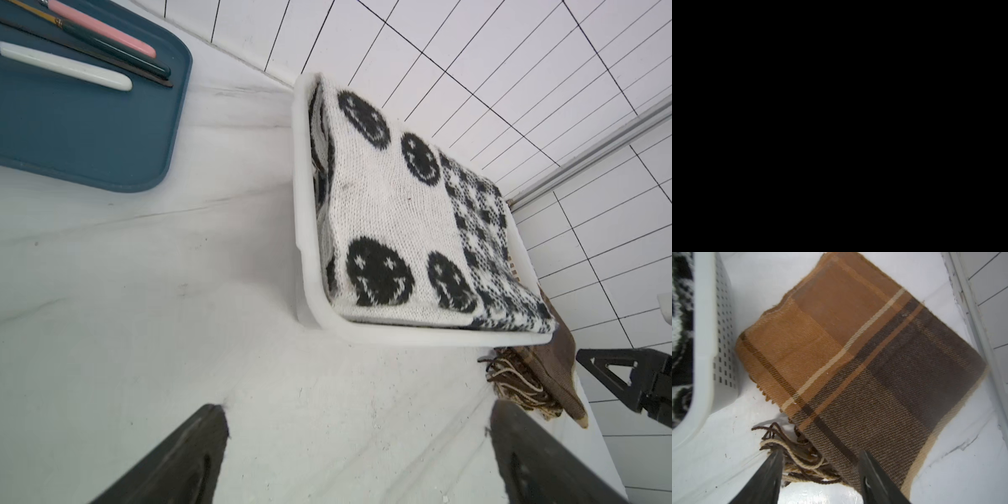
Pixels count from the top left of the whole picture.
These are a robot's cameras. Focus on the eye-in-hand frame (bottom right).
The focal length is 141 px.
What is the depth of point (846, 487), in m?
0.184
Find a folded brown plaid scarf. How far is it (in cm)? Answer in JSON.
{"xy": [864, 350], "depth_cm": 18.0}
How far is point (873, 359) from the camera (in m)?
0.177
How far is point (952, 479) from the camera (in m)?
0.184
